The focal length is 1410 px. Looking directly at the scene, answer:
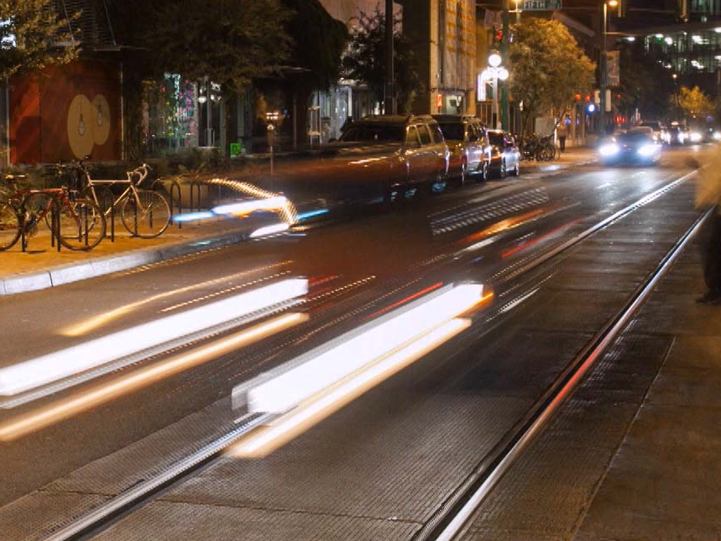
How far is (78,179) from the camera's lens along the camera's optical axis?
27.7 meters

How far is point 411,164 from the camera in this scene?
32872 mm

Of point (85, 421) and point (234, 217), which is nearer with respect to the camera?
point (85, 421)

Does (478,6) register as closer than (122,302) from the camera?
No

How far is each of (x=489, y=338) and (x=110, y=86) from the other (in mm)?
22727

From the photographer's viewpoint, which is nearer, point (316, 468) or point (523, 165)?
point (316, 468)

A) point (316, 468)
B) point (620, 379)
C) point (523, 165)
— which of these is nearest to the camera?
point (316, 468)

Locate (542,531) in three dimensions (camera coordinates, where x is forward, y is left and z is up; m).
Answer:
(6.59, -0.83, -1.20)

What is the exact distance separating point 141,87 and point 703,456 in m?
27.9

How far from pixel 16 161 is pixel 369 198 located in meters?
7.58

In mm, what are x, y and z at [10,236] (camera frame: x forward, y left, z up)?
(20370, 5126, 505)

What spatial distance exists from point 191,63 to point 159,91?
11.5ft

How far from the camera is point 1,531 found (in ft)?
20.7

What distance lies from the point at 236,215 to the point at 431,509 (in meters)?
18.5

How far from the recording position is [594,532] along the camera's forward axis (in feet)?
21.7

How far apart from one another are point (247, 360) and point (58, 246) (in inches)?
353

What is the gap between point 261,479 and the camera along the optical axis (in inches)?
290

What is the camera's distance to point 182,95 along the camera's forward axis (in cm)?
3783

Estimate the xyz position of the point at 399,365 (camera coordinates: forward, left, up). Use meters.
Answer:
(10.83, -0.29, -0.73)

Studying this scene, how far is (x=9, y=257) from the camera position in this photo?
717 inches

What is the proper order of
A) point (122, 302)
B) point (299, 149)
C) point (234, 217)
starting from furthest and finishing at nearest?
point (299, 149)
point (234, 217)
point (122, 302)

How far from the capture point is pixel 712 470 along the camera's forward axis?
7886 millimetres

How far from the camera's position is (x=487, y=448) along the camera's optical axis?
8171 mm
